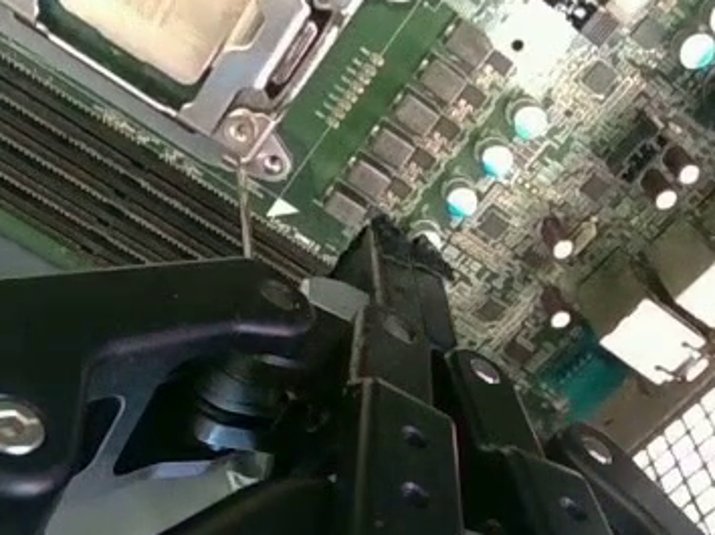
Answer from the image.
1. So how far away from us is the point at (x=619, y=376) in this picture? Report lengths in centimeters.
Estimated at 22.8 cm.
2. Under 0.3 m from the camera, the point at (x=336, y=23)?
Yes
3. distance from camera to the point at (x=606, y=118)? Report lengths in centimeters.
20.6 cm or so.
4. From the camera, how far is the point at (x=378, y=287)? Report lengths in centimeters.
Somewhere near 13.6 cm.
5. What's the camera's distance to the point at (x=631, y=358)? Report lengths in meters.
That's 0.205 m.
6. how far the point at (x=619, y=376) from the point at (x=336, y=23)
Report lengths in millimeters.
Around 124 mm, point to point.
